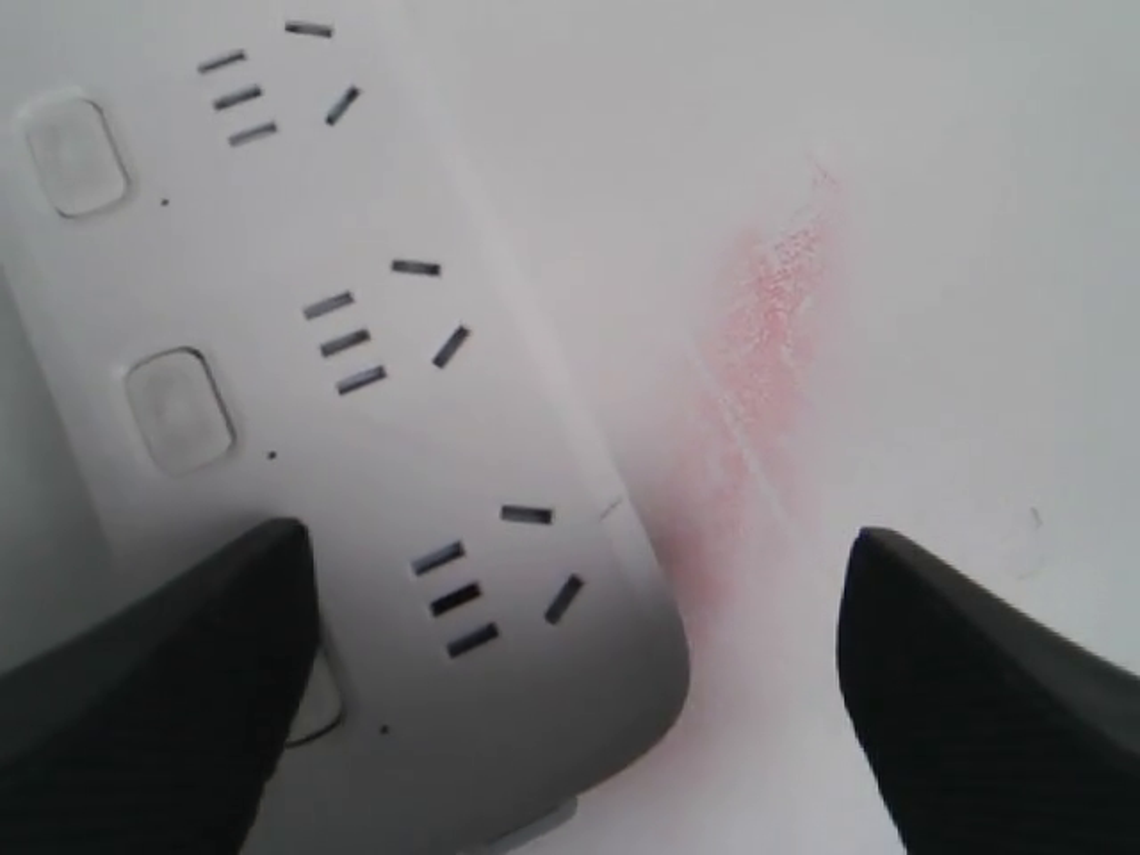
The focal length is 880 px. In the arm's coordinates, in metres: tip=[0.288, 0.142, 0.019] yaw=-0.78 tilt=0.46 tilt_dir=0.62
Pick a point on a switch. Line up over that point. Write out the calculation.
Switch: at (171, 392)
Where the gripper would land: (575, 631)
Error right in the image ≈ -0.058 m
Error up in the image ≈ 0.033 m
Image right, in the arm's axes = (cos(yaw), sin(yaw)) = (cos(-0.78), sin(-0.78)) = (0.711, -0.703)
Image up, in the arm's axes = (-sin(yaw), cos(yaw)) = (0.703, 0.711)
Move = error right * image right + error up * image up = -0.058 * (0.711, -0.703) + 0.033 * (0.703, 0.711) = (-0.018, 0.064) m
New position = tip + move = (0.288, 0.142) + (-0.018, 0.064) = (0.270, 0.206) m
Length of the move = sqrt((-0.018)^2 + 0.064^2) = 0.066 m
Lined up before the move (within 0.02 m)? 0.066 >= 0.02, so no
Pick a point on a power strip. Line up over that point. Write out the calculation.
Power strip: at (278, 321)
Where the gripper would land: (575, 631)
Error right in the image ≈ -0.044 m
Error up in the image ≈ 0.044 m
Image right, in the arm's axes = (cos(yaw), sin(yaw)) = (cos(-0.78), sin(-0.78)) = (0.711, -0.703)
Image up, in the arm's axes = (-sin(yaw), cos(yaw)) = (0.703, 0.711)
Move = error right * image right + error up * image up = -0.044 * (0.711, -0.703) + 0.044 * (0.703, 0.711) = (0.000, 0.062) m
New position = tip + move = (0.288, 0.142) + (0.000, 0.062) = (0.288, 0.204) m
Length of the move = sqrt(0.000^2 + 0.062^2) = 0.062 m
Lined up before the move (within 0.02 m)? 0.062 >= 0.02, so no
